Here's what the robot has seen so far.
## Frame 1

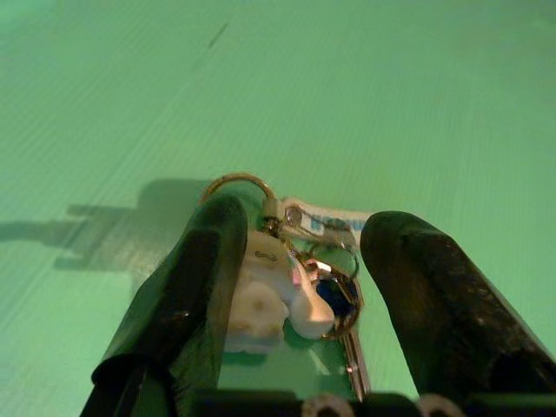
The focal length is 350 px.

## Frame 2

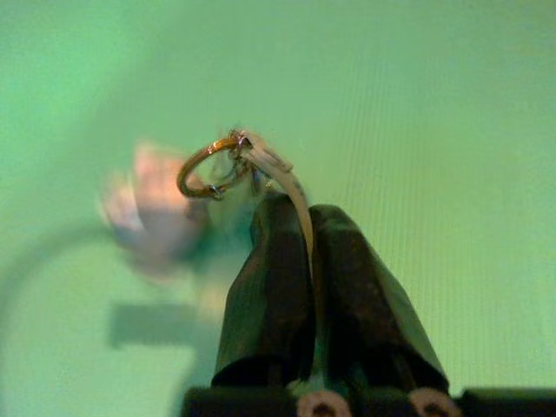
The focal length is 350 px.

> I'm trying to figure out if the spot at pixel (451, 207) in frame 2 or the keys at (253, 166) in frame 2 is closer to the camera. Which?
the keys at (253, 166) in frame 2
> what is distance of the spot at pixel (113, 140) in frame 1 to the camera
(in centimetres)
approximately 13.3 centimetres
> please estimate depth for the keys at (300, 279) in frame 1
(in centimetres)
approximately 11.0 centimetres
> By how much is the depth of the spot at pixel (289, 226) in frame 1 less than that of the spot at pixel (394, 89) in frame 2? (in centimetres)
6.5 centimetres
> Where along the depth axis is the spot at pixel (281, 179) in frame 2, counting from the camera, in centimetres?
approximately 10.3 centimetres
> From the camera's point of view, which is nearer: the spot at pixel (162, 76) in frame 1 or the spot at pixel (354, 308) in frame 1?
the spot at pixel (354, 308) in frame 1
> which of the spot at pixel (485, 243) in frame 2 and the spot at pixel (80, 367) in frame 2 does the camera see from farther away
the spot at pixel (485, 243) in frame 2
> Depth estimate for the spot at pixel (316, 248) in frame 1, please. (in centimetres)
approximately 13.5 centimetres
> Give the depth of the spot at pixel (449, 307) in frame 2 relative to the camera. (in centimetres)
approximately 13.5 centimetres
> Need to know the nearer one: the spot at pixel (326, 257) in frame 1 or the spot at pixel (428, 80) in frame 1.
the spot at pixel (326, 257) in frame 1
